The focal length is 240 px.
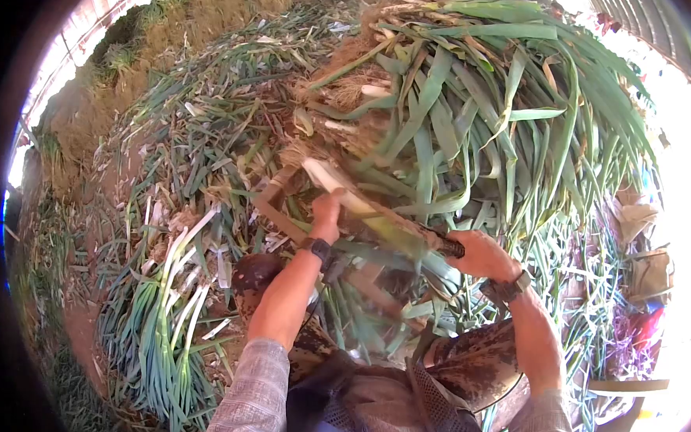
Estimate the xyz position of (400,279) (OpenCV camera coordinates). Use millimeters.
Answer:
(206, 244, 883)

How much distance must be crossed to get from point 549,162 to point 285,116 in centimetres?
109.5

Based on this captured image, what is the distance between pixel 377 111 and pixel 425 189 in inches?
8.94

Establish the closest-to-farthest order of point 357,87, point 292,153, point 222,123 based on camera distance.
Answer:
point 357,87, point 292,153, point 222,123

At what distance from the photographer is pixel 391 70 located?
0.470 metres

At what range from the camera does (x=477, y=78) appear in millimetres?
375

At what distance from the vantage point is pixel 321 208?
1.670ft

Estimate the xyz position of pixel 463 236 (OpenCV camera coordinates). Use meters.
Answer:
(0.212, 0.036, 0.396)

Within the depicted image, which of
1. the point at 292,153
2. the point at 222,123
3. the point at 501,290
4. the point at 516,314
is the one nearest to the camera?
the point at 516,314

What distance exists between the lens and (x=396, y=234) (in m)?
0.515

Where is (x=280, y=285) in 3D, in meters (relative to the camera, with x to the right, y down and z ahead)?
(-0.106, 0.110, 0.369)

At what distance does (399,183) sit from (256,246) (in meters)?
0.644

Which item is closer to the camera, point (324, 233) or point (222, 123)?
point (324, 233)

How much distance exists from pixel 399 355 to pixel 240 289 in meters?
0.669

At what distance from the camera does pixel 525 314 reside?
0.274m

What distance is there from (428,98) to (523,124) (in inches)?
7.78

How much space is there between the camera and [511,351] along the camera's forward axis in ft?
1.005

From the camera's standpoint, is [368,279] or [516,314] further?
[368,279]

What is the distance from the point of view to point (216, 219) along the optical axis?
34.93 inches

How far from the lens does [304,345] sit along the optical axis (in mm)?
422

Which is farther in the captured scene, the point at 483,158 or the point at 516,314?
the point at 483,158

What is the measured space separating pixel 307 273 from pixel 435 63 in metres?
0.460

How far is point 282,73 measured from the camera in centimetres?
123.9
